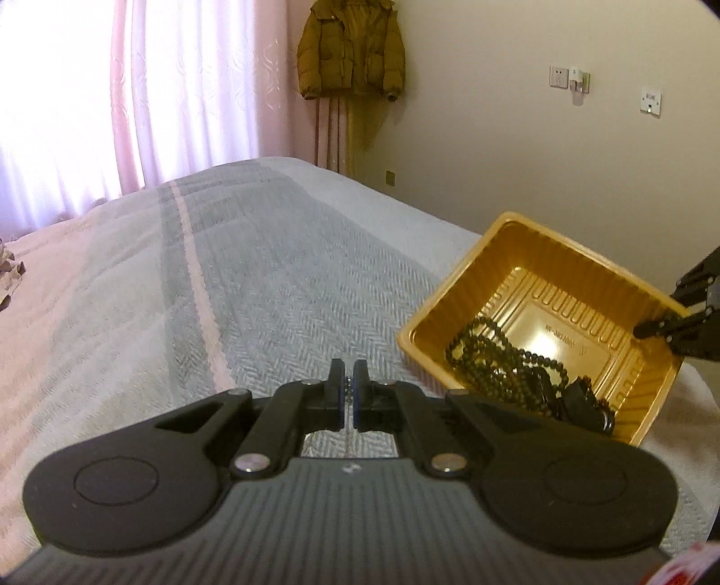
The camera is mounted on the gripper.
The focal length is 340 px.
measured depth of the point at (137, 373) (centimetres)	34.0
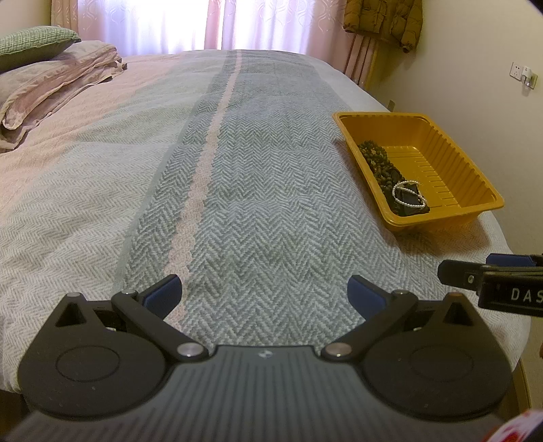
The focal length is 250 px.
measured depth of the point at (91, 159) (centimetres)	33.1
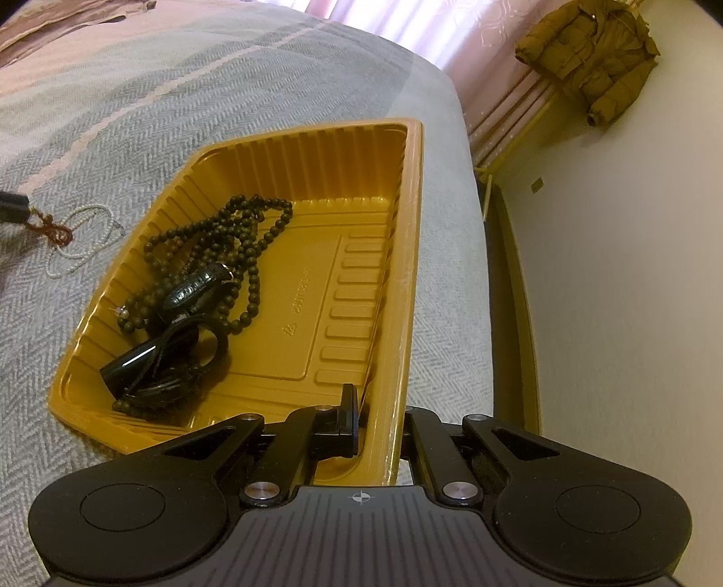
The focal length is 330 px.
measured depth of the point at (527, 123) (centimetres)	145.7
